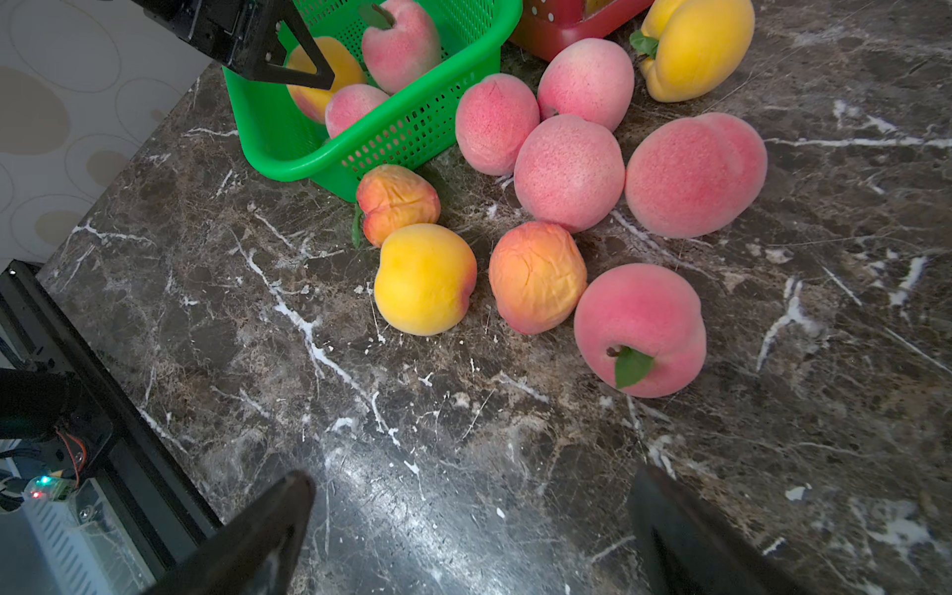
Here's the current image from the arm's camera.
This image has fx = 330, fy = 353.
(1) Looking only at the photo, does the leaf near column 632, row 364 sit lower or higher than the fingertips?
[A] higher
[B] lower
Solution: [A] higher
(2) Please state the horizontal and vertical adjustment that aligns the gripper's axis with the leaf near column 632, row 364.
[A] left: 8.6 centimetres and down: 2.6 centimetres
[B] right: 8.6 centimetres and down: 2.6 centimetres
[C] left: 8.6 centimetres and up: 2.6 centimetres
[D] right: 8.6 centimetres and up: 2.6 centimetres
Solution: [B] right: 8.6 centimetres and down: 2.6 centimetres
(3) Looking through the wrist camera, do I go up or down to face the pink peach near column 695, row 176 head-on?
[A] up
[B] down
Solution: [A] up
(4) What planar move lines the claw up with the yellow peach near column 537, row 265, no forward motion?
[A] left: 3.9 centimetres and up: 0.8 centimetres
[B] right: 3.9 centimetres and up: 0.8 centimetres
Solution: [B] right: 3.9 centimetres and up: 0.8 centimetres
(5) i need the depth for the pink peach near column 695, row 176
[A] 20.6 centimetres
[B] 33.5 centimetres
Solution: [A] 20.6 centimetres
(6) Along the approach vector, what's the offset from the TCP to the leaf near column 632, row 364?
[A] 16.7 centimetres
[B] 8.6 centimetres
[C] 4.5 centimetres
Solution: [B] 8.6 centimetres
